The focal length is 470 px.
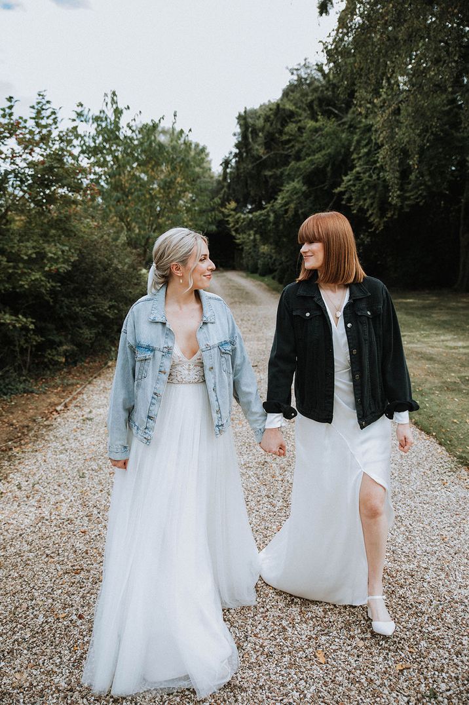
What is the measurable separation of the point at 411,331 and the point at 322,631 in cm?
995

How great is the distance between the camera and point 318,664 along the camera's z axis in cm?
236

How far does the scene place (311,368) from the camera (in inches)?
101

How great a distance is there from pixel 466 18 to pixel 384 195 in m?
6.02

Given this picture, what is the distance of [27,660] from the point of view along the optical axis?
2.44 m

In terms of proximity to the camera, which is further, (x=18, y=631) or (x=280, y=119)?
(x=280, y=119)

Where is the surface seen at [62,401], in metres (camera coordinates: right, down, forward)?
(-2.64, 0.76, 7.22)

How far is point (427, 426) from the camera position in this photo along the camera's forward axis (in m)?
5.78

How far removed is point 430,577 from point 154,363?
2.27m

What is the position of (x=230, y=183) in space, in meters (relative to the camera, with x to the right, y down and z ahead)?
(-0.19, -8.87, 24.73)

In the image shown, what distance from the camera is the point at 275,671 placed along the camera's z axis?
2324mm

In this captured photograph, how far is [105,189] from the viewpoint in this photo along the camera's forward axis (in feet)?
41.6

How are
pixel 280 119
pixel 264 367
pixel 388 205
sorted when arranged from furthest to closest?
pixel 280 119 → pixel 388 205 → pixel 264 367

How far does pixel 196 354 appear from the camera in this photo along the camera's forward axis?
2.39 metres

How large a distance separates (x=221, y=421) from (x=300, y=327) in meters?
0.67

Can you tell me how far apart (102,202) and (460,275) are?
1340 cm

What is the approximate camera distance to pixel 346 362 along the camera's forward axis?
8.25 feet

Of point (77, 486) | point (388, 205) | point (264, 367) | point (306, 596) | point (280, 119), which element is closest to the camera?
point (306, 596)

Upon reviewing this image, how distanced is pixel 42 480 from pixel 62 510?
0.75m

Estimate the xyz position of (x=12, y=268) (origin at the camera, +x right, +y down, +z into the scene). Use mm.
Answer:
(-3194, -1212, 6777)

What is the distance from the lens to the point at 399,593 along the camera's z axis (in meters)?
2.87

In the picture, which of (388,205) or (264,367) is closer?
(264,367)

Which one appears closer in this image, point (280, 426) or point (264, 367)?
point (280, 426)
